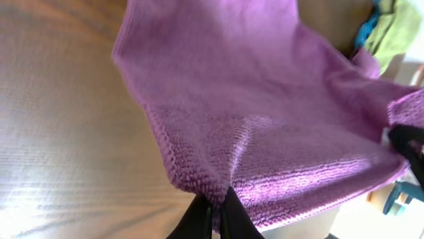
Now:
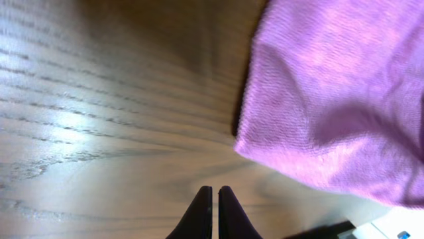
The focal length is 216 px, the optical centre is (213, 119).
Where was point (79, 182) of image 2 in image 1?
out of view
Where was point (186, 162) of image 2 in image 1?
[101, 223]
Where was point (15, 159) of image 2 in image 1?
out of view
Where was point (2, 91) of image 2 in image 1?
out of view
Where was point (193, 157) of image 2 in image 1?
[105, 218]
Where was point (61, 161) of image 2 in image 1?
out of view
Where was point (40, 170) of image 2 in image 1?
out of view
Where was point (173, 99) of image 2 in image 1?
[81, 187]
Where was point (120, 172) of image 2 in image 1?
out of view
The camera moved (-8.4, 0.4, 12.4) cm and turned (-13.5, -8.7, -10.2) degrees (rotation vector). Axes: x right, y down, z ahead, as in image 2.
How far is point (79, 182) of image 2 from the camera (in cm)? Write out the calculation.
In image 1: out of view, so can't triangulate
Depth by eye ≈ 12.9 cm
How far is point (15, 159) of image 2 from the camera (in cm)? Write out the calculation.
In image 1: out of view, so can't triangulate
Depth by eye ≈ 10.5 cm
